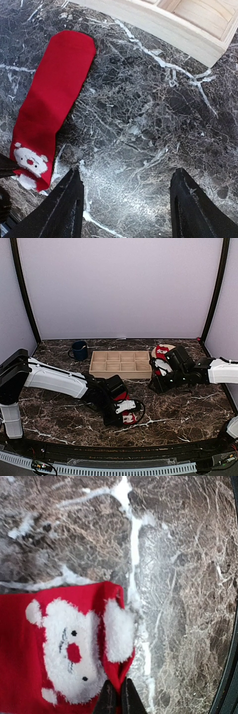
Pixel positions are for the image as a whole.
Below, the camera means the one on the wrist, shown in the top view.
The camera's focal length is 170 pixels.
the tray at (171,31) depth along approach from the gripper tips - 13 cm.
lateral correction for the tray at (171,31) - Right.
